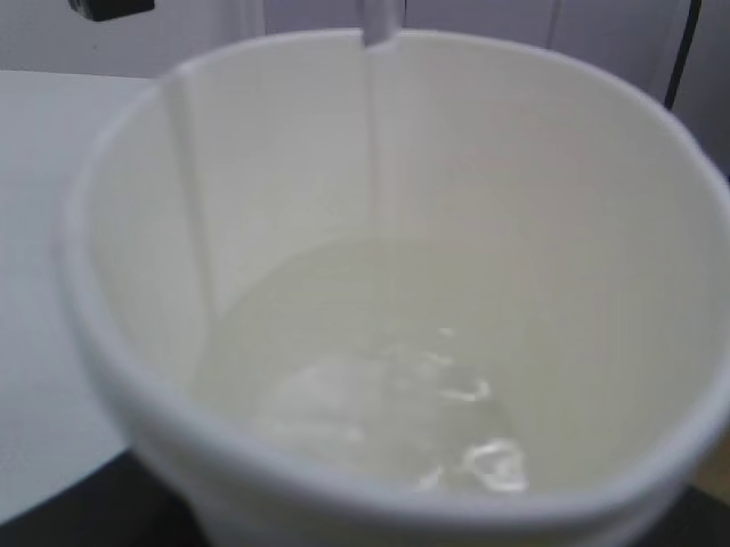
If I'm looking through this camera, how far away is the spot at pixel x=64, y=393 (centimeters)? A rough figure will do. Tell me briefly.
Around 25 centimeters.
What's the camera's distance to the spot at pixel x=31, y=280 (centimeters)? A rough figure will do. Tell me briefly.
About 31 centimeters.
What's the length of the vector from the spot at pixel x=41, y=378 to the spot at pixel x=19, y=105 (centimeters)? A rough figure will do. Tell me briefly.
Best guess: 36 centimeters.
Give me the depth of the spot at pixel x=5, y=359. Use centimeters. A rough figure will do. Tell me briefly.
Somewhere near 26 centimeters.
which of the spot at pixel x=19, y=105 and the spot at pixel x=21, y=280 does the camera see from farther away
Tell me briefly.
The spot at pixel x=19, y=105, by depth.
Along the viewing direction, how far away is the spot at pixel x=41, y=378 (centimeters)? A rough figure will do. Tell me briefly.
Close to 25 centimeters.
